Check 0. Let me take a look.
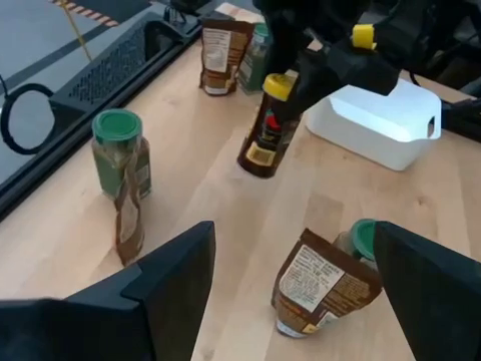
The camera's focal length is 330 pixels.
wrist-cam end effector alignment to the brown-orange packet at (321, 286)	2 in right and 5 in down
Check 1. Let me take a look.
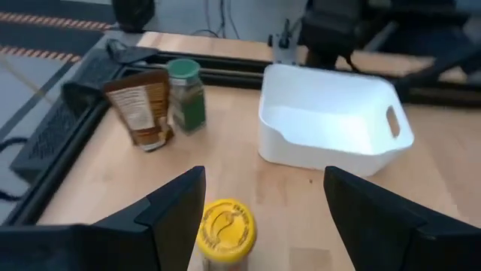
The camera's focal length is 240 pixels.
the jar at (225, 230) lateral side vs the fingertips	left
